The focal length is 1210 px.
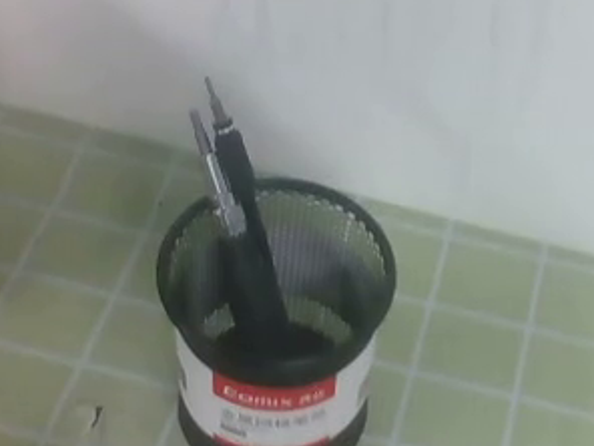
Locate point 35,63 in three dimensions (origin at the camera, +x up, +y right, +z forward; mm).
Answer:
(88, -144, 687)

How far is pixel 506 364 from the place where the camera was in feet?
2.00

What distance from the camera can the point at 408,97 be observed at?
61.3 cm

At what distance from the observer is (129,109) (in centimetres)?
69.0

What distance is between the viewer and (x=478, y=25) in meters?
0.56

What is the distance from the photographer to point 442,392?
1.957 ft

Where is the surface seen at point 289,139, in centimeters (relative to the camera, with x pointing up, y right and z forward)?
(4.6, -0.4, 66.6)

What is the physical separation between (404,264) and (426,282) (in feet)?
0.06

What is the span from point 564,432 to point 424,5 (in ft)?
0.71

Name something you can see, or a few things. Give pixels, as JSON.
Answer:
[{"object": "mesh pen cup", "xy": [275, 336]}]

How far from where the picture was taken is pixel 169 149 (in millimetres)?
711

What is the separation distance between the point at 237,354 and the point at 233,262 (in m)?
0.04

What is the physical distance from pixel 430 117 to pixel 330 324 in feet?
0.43

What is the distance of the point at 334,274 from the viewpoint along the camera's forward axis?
0.55m

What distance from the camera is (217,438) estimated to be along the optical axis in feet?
1.77
